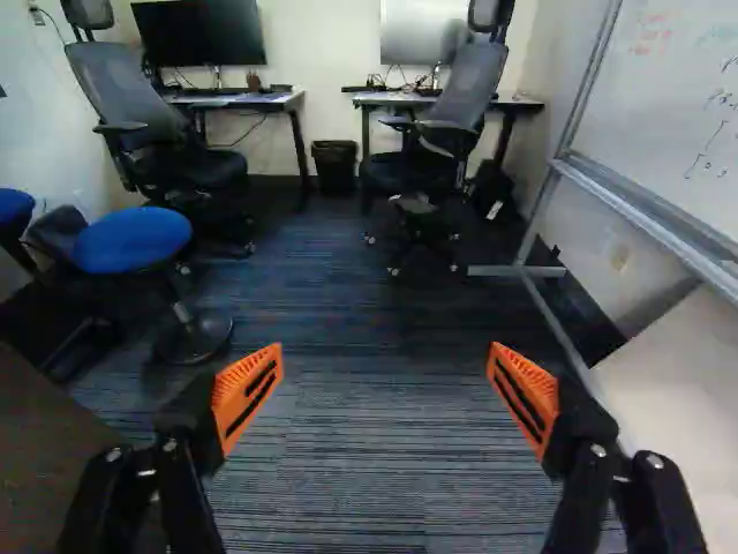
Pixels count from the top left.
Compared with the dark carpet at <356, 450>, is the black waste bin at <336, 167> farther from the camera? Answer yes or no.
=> yes
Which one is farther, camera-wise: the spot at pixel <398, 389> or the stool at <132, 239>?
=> the spot at pixel <398, 389>
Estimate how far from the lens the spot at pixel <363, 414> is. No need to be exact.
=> 98 cm
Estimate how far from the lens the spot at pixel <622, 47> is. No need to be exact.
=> 80 cm
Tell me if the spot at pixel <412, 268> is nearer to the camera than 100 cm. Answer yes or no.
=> no
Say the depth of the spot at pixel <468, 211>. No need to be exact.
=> 221 cm
